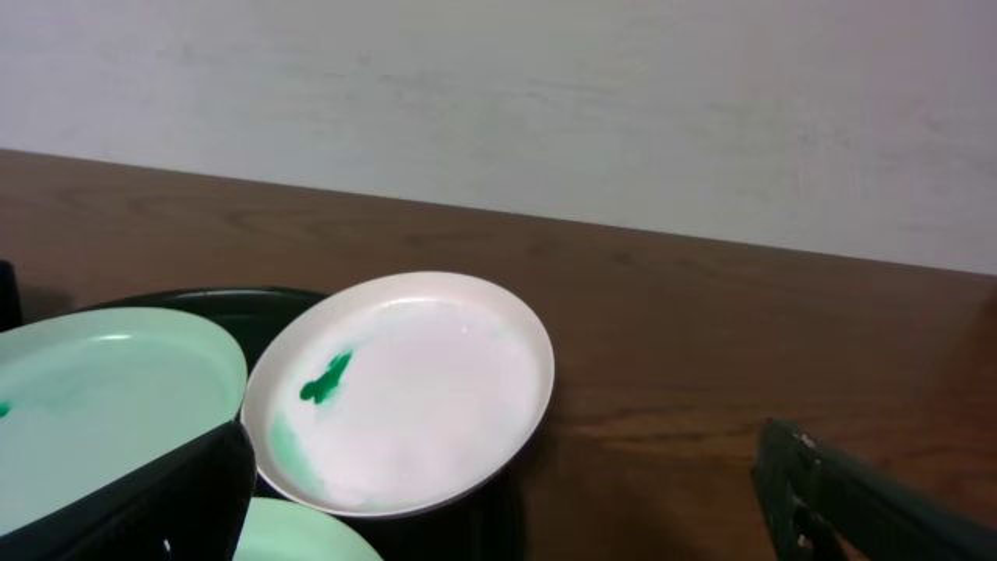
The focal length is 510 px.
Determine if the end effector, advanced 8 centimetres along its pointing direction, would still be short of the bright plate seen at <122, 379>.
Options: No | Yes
Yes
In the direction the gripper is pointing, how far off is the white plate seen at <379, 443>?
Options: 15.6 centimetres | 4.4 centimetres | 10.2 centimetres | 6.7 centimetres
15.6 centimetres
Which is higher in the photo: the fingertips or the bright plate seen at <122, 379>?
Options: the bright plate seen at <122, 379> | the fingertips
the bright plate seen at <122, 379>
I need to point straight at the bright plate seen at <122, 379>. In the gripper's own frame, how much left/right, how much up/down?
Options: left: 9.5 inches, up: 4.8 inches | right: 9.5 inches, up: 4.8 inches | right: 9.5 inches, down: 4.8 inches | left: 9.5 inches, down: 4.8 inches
left: 9.5 inches, down: 4.8 inches
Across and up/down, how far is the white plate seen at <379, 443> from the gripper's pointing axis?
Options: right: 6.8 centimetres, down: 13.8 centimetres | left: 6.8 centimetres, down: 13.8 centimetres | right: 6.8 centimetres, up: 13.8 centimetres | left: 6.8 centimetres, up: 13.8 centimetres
left: 6.8 centimetres, down: 13.8 centimetres
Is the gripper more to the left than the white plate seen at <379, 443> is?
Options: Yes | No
No
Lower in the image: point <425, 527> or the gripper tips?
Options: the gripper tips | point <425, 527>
point <425, 527>
